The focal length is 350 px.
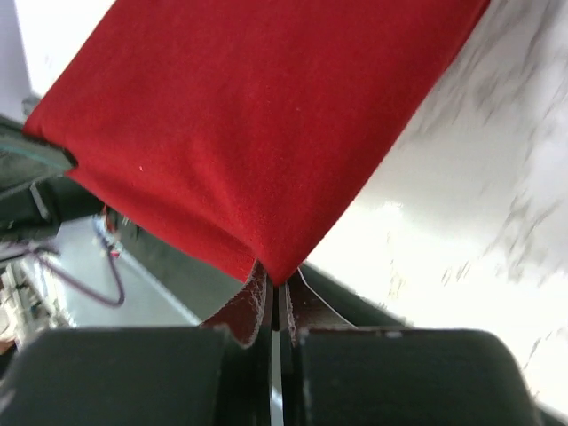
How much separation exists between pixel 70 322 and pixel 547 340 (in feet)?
3.06

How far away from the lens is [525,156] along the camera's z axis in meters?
0.15

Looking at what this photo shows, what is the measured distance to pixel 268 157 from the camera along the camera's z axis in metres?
0.15

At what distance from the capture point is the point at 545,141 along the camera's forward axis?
14.8 cm

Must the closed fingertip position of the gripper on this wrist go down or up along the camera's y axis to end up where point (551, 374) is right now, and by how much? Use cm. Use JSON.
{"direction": "down", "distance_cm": 6.0}

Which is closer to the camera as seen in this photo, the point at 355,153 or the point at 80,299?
the point at 355,153

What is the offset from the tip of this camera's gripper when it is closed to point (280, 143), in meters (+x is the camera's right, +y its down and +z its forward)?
(0.001, -0.052, 0.003)

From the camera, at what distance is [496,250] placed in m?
0.17

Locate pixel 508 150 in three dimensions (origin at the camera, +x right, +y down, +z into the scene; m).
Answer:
(0.104, -0.029, 0.158)

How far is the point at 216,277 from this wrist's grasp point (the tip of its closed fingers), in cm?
21.1

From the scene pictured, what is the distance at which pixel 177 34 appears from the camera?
191mm

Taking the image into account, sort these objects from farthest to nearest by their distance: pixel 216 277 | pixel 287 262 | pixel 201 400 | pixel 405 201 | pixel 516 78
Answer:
pixel 216 277 → pixel 405 201 → pixel 516 78 → pixel 287 262 → pixel 201 400

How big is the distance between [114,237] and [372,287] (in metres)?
0.39

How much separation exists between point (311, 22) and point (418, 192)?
10.4 centimetres

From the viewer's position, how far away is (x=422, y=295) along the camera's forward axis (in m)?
0.21

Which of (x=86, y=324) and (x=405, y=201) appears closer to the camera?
(x=405, y=201)

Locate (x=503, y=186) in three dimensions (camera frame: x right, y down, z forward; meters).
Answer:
(0.105, -0.013, 0.164)

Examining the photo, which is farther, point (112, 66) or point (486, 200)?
point (112, 66)

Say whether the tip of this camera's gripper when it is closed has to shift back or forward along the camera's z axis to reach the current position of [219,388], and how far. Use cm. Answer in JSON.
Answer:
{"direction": "back", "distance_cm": 11.5}

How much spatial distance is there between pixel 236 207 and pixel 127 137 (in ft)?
0.28

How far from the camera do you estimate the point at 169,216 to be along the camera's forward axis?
18.3 centimetres

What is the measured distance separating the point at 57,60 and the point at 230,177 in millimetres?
471

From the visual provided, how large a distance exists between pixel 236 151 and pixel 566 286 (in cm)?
16.3

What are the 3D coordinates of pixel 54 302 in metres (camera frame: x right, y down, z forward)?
(-0.594, 0.230, 0.896)

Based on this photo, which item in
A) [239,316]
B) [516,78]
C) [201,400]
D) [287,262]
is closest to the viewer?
[201,400]

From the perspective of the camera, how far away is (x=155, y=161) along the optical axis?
17.6 cm

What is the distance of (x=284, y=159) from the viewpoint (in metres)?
0.15
